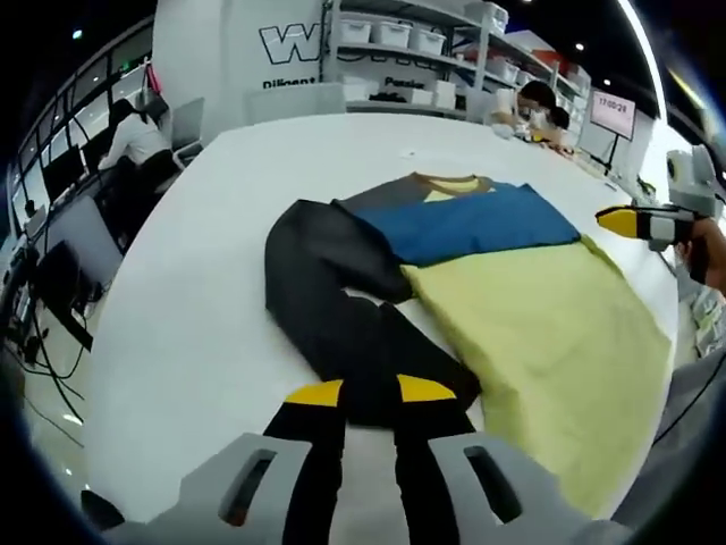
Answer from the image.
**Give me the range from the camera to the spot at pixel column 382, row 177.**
32.7 centimetres.

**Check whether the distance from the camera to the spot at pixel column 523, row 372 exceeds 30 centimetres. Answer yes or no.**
No.

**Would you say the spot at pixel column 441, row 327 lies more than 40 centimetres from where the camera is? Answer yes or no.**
No.

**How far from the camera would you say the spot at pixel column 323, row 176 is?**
32.4 centimetres.

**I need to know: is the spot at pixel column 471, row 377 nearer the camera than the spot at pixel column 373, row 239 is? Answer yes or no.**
Yes.

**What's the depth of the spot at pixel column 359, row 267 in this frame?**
17.9 centimetres.

